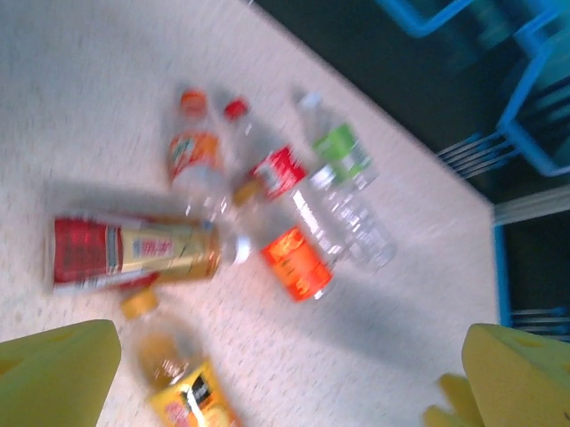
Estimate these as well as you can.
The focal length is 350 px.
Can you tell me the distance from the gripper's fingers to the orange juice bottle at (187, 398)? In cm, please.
23.5 cm.
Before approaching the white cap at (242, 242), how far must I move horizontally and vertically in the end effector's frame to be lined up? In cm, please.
5.1 cm to the left / 12.3 cm down.
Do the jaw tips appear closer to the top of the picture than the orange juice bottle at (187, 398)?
Yes.
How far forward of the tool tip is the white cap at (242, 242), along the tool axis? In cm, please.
24.6 cm.
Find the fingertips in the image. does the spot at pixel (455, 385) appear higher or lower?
Lower.
